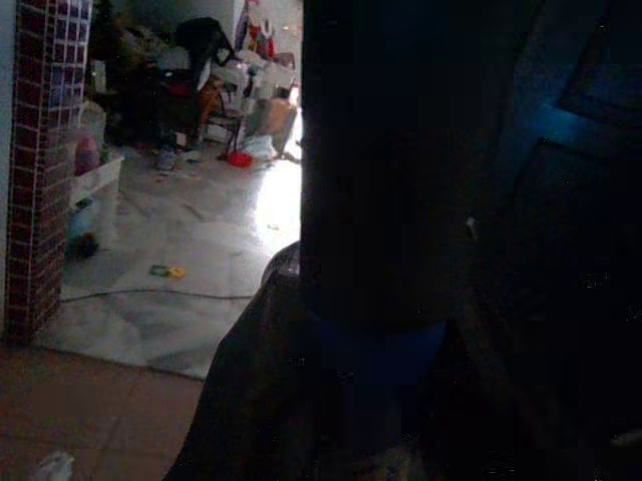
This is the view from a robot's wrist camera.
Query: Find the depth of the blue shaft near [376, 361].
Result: 6.2 cm.
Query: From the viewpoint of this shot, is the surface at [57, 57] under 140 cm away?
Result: Yes.
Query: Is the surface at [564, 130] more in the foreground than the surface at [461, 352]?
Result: No.
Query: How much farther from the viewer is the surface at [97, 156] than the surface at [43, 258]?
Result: 29.0 cm.
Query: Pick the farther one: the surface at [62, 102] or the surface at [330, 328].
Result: The surface at [62, 102].
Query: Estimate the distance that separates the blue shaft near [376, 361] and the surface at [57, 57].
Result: 110.7 cm.
